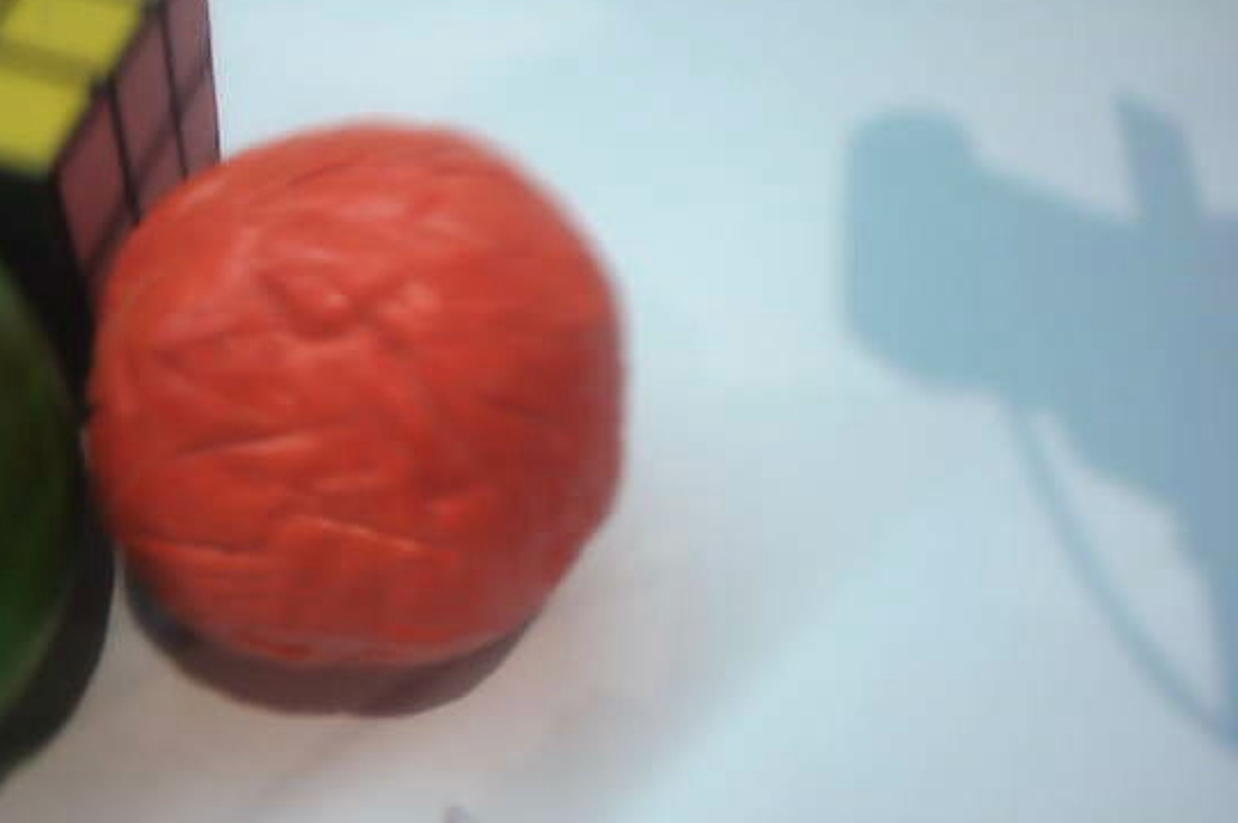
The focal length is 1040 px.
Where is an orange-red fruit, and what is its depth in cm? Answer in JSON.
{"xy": [355, 394], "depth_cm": 11.2}
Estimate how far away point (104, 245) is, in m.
0.153
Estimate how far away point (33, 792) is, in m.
0.149
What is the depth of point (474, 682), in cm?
16.9
